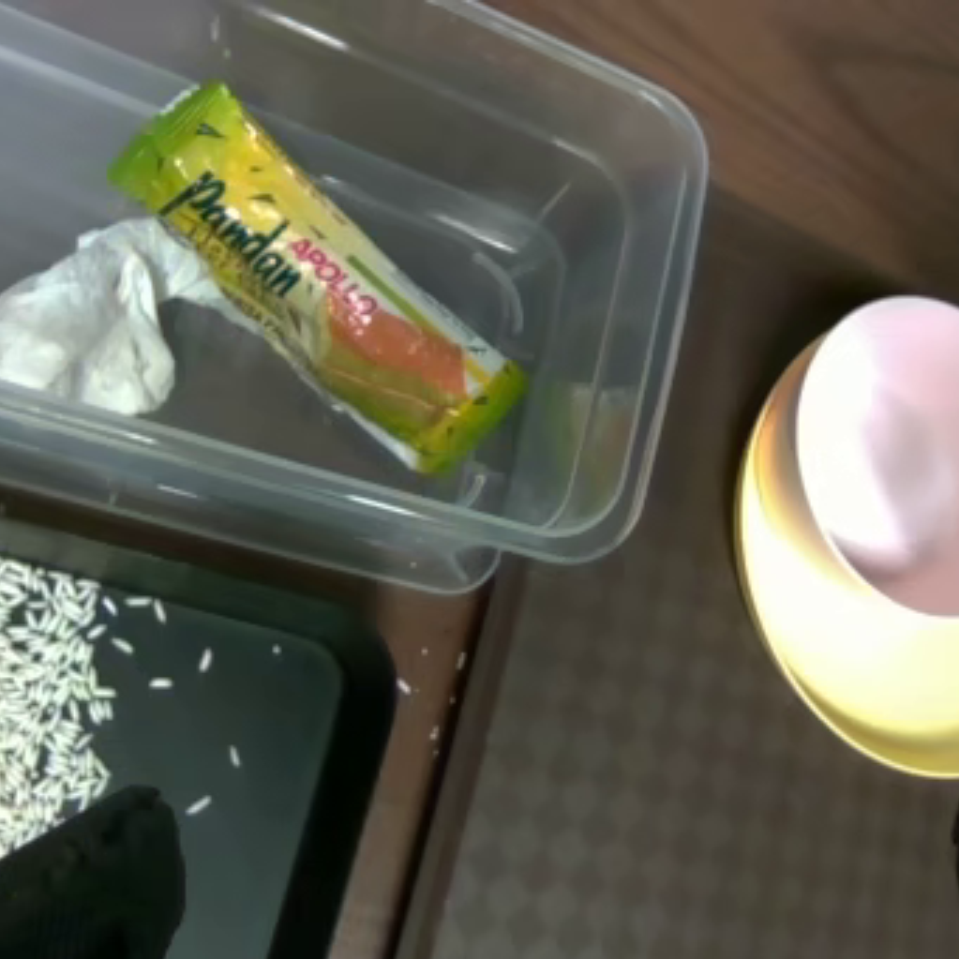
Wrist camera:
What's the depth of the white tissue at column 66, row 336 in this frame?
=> The depth is 10 in.
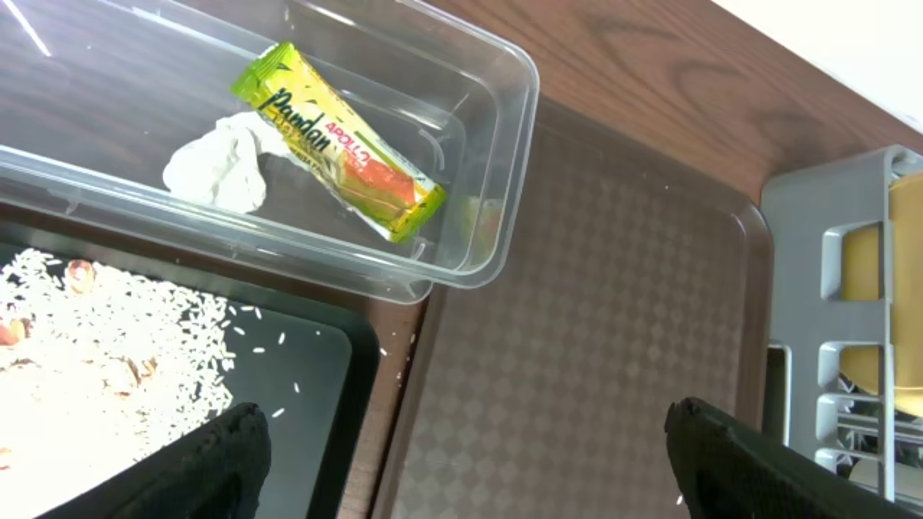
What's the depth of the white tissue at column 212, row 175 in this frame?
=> The depth is 10 in.
